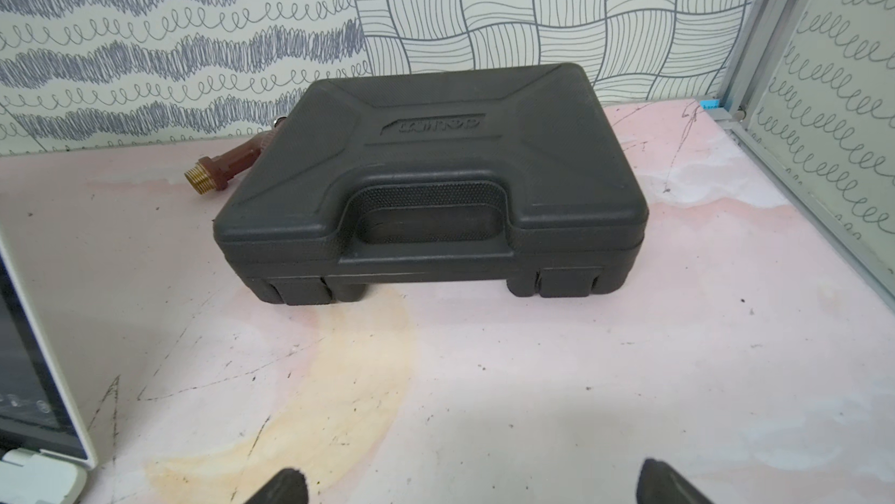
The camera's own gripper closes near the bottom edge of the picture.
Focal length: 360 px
Input: Figure out whether the slim silver laptop lies left or right of the hand.
Output: Left.
Input: Along the gripper's axis, how far is the slim silver laptop ahead of the jaws, in inches?
Output: Roughly 2.2 inches.
